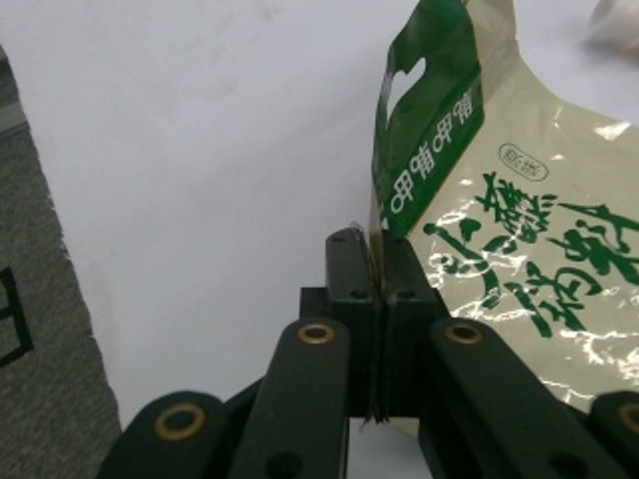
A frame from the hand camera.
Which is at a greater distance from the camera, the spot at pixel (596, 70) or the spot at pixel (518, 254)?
spot at pixel (596, 70)

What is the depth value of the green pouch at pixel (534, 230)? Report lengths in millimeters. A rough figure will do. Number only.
137

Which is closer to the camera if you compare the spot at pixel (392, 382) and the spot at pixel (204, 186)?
spot at pixel (392, 382)

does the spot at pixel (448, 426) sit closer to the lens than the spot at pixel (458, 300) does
yes

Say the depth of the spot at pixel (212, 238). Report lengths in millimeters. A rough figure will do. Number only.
153

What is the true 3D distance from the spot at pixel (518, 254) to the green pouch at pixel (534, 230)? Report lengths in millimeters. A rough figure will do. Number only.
12

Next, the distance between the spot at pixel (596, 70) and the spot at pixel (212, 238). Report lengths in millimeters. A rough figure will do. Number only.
171

